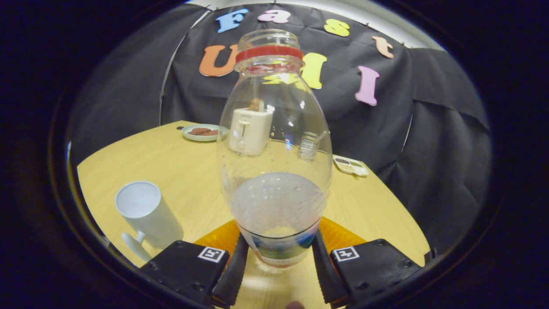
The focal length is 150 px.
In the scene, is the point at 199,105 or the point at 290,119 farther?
the point at 199,105

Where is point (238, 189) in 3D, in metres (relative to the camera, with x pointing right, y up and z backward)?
(-0.019, -0.021, -0.071)

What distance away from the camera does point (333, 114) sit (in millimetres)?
727

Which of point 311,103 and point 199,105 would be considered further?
point 199,105

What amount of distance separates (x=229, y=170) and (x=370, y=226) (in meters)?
0.366

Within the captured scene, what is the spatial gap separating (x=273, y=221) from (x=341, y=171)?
0.480 meters

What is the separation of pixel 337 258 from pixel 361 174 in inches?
19.92

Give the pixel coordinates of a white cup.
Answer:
[146,214]

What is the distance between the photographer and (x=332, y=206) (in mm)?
317

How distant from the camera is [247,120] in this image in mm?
62

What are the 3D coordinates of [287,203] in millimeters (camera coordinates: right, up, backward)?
(6, -28, -69)

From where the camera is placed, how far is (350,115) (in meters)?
0.713

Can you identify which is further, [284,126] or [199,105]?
[199,105]

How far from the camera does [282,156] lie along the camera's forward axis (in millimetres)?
65

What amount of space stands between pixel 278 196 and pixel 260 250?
0.061m

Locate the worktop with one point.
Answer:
(177, 171)

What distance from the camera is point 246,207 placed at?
0.237ft

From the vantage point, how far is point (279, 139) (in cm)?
6.3

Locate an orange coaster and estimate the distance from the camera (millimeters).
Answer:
[217,237], 88 millimeters

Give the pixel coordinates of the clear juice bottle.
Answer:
(275, 171)

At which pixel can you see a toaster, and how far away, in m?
(250, 130), 0.063 m

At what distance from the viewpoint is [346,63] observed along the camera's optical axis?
623 millimetres
